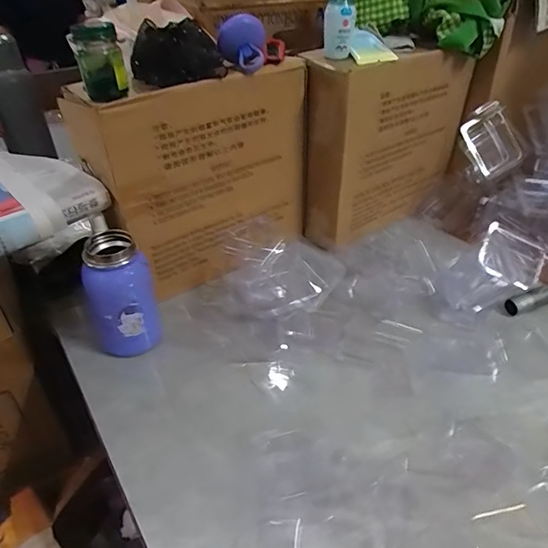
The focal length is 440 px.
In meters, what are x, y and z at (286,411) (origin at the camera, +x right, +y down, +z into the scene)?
(0.013, 0.148, 0.475)

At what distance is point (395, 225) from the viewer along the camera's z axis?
746mm

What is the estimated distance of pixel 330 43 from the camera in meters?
0.579

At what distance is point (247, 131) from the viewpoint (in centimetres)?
57.1

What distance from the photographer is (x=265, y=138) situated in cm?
59.3

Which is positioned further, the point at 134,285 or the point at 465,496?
the point at 134,285

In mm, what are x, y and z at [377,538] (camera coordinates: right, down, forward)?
(85, 218, 365)

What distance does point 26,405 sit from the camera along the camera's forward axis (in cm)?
65.2

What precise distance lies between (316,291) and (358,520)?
10.47 inches

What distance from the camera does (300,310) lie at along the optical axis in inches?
22.01

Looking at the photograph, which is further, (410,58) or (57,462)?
(57,462)

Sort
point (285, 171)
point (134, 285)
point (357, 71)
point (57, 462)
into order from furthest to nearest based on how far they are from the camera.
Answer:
point (57, 462)
point (285, 171)
point (357, 71)
point (134, 285)

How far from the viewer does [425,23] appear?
0.636 meters

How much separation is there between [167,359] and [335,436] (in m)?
0.218

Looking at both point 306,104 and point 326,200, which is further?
point 326,200

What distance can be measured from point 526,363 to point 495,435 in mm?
122

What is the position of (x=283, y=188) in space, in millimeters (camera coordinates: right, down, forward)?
(14, -127, 656)

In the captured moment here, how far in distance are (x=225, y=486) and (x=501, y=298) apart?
1.399 feet

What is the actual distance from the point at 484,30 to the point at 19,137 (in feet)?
3.273

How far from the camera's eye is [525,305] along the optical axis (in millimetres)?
582

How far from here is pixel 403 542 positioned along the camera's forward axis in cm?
36.6

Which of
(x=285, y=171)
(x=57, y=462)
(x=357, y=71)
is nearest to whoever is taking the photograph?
(x=357, y=71)

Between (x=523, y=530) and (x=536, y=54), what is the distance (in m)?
0.684
